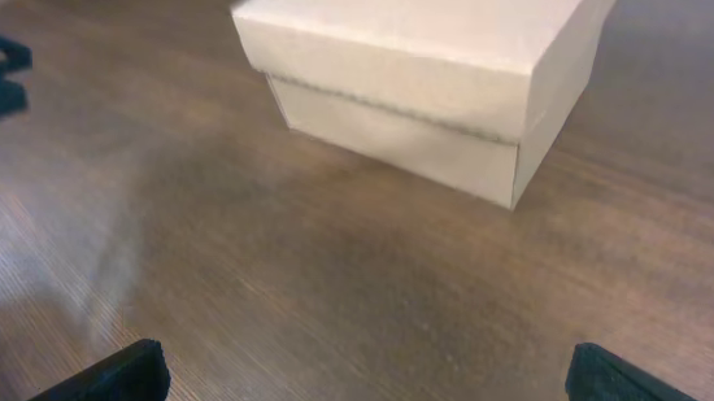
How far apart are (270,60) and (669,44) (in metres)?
0.301

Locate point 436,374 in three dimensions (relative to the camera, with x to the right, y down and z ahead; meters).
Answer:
(0.040, 0.087, 0.207)

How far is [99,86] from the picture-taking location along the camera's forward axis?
1.570 feet

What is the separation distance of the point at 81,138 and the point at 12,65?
0.118 m

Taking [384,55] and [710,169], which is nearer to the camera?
[384,55]

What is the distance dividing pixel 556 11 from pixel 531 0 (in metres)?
0.015

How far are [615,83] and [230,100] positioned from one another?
0.324 m

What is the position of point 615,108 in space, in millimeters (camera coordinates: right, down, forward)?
(181, -64, 288)

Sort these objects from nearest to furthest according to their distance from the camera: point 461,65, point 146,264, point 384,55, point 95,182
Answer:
1. point 461,65
2. point 384,55
3. point 146,264
4. point 95,182

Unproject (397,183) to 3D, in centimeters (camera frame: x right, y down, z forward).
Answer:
(2.8, -1.1, 29.0)

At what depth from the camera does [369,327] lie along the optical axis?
0.230m

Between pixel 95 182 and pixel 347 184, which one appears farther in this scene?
pixel 95 182

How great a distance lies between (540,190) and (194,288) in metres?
0.230

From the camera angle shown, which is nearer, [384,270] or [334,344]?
[334,344]

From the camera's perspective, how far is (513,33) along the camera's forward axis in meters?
0.194

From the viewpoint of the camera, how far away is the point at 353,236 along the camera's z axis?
0.886 feet

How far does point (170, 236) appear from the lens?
1.007 feet

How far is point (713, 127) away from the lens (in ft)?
0.852

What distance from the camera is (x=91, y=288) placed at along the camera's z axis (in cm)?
29.3

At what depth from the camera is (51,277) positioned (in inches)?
12.17

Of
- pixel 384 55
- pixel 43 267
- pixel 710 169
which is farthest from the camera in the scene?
pixel 43 267

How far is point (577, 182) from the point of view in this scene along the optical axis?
0.844 ft

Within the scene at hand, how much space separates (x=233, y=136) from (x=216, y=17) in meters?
0.240
